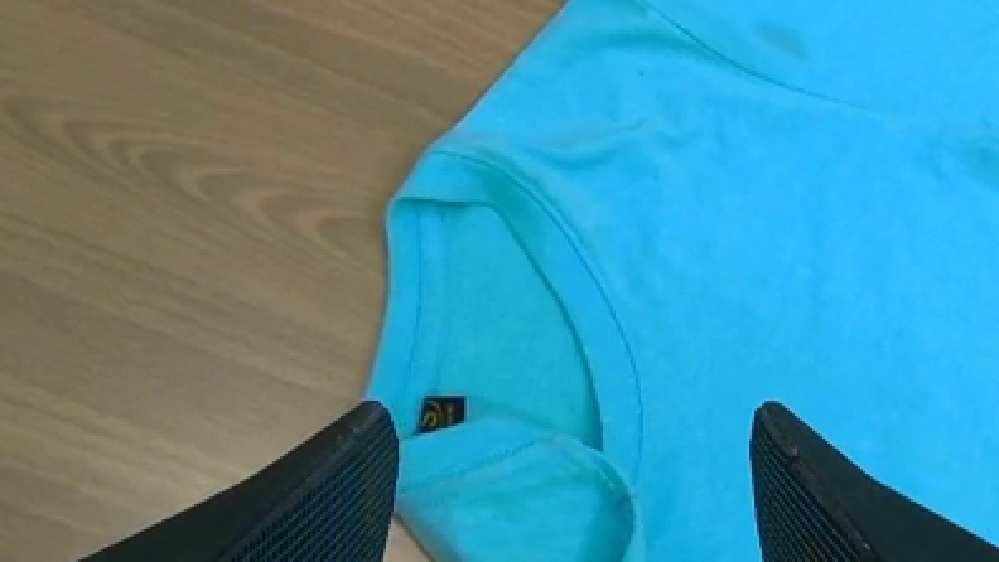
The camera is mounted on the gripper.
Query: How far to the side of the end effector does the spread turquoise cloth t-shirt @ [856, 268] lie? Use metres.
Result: right 0.107
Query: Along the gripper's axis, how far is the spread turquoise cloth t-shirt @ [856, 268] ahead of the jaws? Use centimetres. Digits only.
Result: 18.8
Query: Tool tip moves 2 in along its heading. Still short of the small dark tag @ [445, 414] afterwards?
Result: Yes.
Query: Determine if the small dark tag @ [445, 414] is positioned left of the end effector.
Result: Yes.
